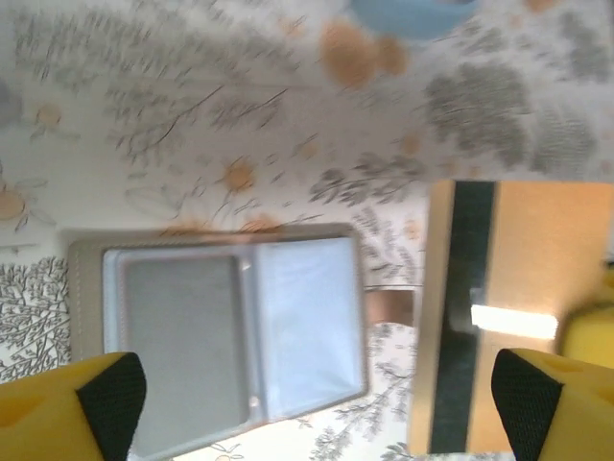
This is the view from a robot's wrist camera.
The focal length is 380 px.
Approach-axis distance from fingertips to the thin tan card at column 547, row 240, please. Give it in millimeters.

22

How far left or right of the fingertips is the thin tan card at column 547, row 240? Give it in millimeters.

right by 64

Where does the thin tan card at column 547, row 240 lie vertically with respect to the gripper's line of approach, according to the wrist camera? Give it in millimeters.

up by 25

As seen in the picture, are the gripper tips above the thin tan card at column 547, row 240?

no

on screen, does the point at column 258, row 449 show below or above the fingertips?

below

